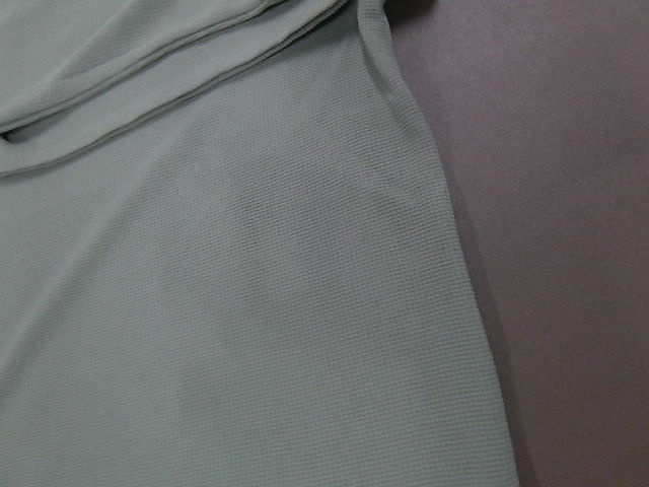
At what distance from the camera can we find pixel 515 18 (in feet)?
0.789

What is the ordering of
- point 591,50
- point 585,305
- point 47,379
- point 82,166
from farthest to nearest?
point 82,166
point 47,379
point 591,50
point 585,305

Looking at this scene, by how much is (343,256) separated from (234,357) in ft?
0.254

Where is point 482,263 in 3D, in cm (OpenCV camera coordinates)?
(7.3, 1.0, 21.9)

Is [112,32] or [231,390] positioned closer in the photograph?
[231,390]

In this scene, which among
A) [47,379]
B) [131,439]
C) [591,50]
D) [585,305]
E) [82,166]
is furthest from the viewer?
[82,166]

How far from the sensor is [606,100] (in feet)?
0.714

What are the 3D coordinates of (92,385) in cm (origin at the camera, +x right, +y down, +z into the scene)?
(-13.3, 8.1, 26.7)

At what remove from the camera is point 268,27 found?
28.3 centimetres

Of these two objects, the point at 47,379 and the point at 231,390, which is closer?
the point at 231,390

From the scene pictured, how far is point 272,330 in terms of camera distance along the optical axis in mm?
241

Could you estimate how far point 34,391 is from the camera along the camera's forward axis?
0.278 meters

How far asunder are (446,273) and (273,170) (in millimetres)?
110

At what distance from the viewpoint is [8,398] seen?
282 millimetres

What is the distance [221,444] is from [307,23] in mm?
235

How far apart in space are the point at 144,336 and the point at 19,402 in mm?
93

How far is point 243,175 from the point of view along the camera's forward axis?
0.873 feet

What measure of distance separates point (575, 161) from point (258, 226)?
15.9cm

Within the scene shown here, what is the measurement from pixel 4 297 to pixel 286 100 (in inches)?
8.64

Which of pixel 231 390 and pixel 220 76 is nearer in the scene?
pixel 231 390

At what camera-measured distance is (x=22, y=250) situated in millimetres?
304

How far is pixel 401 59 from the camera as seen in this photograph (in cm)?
25.5

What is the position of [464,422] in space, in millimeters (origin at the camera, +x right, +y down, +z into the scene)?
(60, 78, 203)
